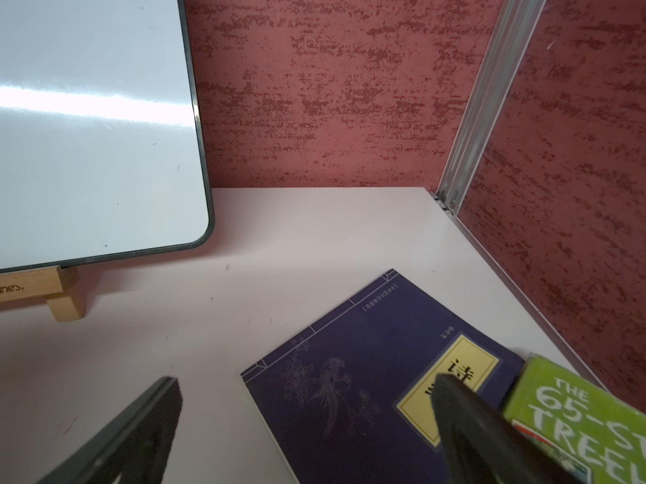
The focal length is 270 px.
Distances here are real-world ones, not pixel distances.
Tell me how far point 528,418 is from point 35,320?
39.8 cm

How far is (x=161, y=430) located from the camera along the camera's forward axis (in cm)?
8.2

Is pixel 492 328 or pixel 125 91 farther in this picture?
pixel 492 328

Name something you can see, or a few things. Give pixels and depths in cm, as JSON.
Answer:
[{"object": "dark blue book", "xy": [359, 378], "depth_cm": 21.3}, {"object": "green book", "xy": [599, 418], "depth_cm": 19.0}]

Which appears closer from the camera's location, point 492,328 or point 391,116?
point 492,328

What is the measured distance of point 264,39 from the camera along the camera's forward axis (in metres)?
0.34

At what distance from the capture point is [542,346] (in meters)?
0.26

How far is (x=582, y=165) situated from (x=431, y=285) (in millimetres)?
196

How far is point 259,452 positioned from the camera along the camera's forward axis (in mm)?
179

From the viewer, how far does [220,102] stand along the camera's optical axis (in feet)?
1.21

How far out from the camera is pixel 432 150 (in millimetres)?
466

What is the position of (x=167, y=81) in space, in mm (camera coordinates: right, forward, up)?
(-129, 212, 123)

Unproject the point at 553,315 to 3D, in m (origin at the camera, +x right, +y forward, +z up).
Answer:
(0.270, 0.343, -0.081)

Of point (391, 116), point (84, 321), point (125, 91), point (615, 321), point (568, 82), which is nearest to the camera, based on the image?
point (125, 91)

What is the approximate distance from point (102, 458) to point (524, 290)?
0.45 meters

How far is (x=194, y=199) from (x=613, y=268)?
1.312ft

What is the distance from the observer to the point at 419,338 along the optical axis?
245 millimetres

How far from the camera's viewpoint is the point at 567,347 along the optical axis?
0.32 meters
